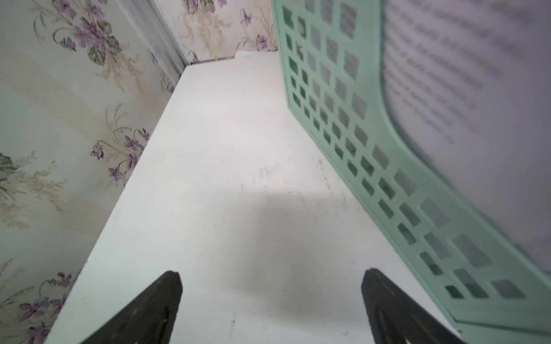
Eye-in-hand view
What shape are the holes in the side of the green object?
They are roughly rectangular with four sides, arranged in neat rows.
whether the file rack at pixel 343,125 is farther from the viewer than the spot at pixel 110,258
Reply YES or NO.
NO.
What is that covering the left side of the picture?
It's a wall covering with a floral pattern, apparently wallpaper.
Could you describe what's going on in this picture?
A pale, slightly scuffed surface stretches away towards walls covered in floral paper with purple blossoms. A light green perforated holder with something whitish inside stands on the right, and two dark gripper fingers poke in from the bottom edge.
